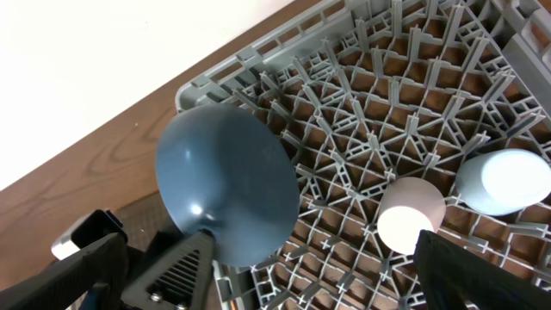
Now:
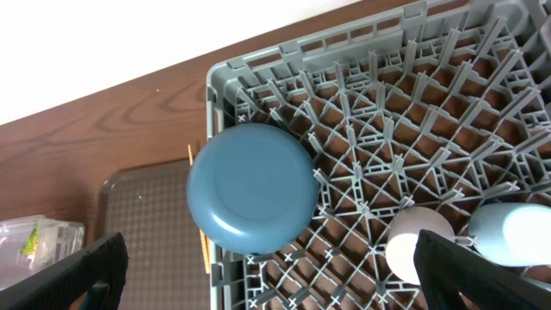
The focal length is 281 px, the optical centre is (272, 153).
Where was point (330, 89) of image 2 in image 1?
[297, 84]
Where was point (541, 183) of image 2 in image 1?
[512, 127]
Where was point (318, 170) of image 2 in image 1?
[299, 166]
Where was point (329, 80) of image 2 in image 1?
[294, 75]
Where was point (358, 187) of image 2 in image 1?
[344, 172]
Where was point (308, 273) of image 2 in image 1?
[316, 267]
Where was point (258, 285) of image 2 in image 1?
[270, 290]
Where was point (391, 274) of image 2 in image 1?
[392, 250]
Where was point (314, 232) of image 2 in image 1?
[311, 226]
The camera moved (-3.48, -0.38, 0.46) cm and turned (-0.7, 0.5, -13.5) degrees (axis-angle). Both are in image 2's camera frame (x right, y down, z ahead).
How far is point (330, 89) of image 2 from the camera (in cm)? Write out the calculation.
Match in image 1: (297, 84)
Lens distortion: small
Corrected for the turn = (297, 84) rotated by (0.7, -0.5, 13.5) degrees = (310, 88)
Parallax in x = 310 − 330 = -20 px
Pixels from centre = 310 − 272 = 38 px
Depth = (focal length × move right − pixels from centre × move ahead) / parallax = (281 × (-3.48) − 38 × 0.46) / (-20) = (-977.88 − 17.48) / (-20) = -995.36 / (-20) = 49.8 cm
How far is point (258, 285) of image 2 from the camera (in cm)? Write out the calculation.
Match in image 1: (270, 290)
Lens distortion: small
Corrected for the turn = (270, 290) rotated by (0.7, -0.5, 13.5) degrees = (236, 281)
Parallax in x = 236 − 258 = -22 px
Pixels from centre = 236 − 272 = -36 px
Depth = (focal length × move right − pixels from centre × move ahead) / parallax = (281 × (-3.48) − (-36) × 0.46) / (-22) = (-977.88 − (-16.56)) / (-22) = -961.32 / (-22) = 43.7 cm
